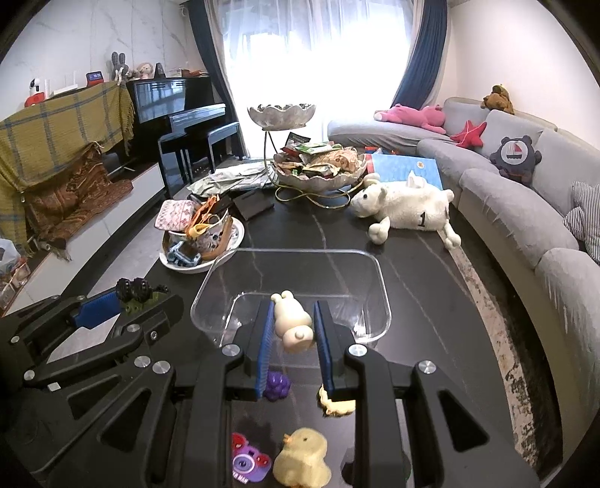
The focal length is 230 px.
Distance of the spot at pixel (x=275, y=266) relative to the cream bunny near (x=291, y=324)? They're about 25.7cm apart.
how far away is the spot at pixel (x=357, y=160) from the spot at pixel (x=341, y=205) Estimated: 13.7cm.
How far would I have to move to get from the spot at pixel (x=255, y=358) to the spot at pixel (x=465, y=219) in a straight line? That's roughly 146.5cm.
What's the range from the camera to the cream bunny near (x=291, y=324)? Approximately 10.9cm.
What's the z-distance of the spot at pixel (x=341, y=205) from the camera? 64.0cm from the camera.
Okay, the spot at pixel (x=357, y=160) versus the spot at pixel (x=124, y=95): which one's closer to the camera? Going with the spot at pixel (x=357, y=160).
